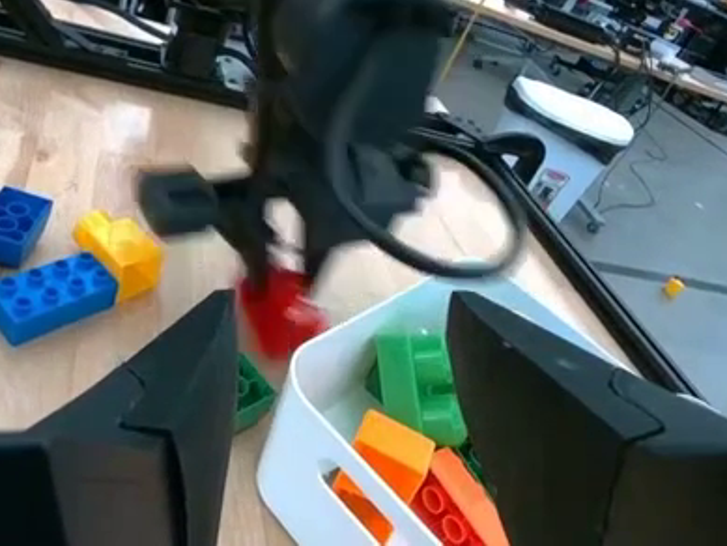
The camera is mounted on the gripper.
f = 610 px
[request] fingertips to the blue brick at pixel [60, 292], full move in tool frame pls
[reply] Left by 5.4 inches, down by 4.0 inches, forward by 7.8 inches
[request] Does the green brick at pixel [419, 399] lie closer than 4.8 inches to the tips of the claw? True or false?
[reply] False
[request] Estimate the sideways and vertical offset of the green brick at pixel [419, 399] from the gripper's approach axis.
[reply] Right by 2.2 inches, down by 5.9 inches
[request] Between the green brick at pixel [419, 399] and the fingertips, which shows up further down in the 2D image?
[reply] The green brick at pixel [419, 399]
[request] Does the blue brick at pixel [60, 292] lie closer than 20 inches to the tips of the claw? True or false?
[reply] True
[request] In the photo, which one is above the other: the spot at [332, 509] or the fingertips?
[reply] The fingertips
